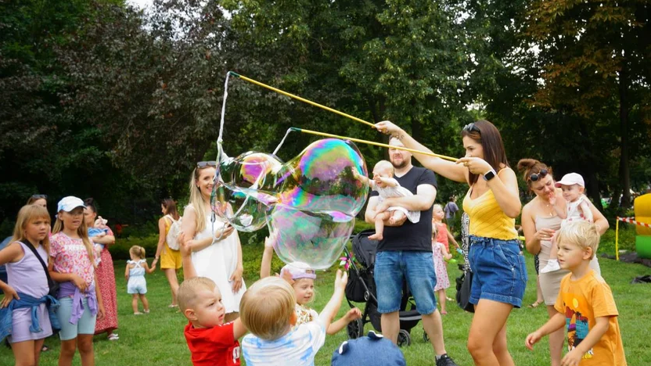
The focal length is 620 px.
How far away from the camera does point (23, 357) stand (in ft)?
17.6

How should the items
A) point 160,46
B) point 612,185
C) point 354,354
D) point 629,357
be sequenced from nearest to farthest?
point 354,354
point 629,357
point 160,46
point 612,185

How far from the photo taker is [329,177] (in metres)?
4.21

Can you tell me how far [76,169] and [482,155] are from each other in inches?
971

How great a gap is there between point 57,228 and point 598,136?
23555 millimetres

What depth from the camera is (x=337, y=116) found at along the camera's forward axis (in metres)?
21.7

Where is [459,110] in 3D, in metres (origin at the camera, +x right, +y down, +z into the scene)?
(4.47, -2.41, 20.33)

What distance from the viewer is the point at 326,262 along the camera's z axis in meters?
4.16

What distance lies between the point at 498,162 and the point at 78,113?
70.8 feet

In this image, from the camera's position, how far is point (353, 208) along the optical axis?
169 inches

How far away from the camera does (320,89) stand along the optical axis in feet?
66.7

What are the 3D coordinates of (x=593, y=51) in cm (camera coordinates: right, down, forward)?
(867, -427, 1938)

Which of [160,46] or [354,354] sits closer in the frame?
[354,354]

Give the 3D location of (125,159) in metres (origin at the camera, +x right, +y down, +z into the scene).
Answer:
(-6.01, -0.72, 19.52)

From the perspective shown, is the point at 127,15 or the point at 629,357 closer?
the point at 629,357

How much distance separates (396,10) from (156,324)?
12176 millimetres

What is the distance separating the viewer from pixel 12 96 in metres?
19.2

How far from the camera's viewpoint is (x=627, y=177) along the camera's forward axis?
75.1ft

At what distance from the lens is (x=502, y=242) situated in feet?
13.2

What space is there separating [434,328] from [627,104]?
20482mm

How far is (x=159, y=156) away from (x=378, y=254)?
1475 centimetres

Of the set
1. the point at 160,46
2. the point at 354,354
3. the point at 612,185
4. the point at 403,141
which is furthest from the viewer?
the point at 612,185

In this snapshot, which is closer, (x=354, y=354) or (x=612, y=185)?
(x=354, y=354)
